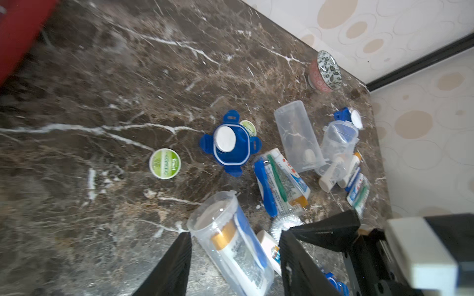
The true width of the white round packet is 4.6 centimeters.
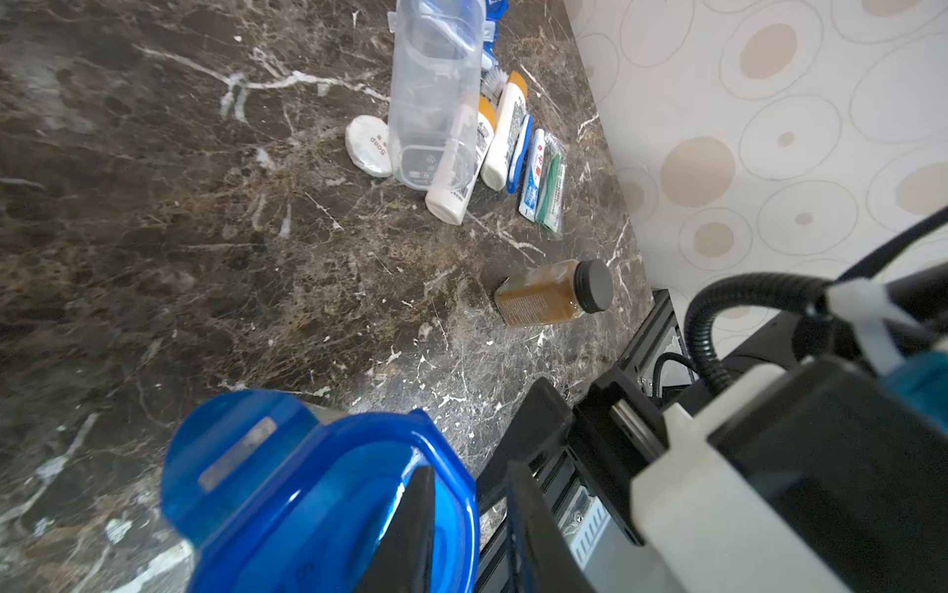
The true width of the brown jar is 5.1 centimeters.
